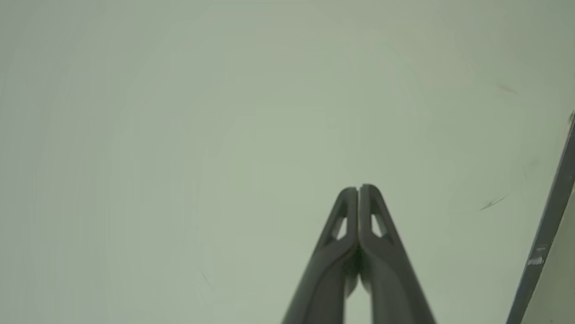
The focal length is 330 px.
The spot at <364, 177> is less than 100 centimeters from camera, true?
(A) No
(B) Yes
B
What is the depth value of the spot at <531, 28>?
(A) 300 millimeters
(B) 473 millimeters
B
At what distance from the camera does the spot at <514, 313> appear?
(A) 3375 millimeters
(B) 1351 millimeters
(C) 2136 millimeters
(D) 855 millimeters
D
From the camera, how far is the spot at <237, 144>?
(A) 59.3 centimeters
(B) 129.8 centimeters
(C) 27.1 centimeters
A
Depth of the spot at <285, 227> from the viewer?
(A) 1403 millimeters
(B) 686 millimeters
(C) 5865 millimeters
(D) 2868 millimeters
B
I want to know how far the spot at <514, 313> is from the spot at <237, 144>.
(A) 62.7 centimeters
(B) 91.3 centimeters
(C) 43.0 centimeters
B
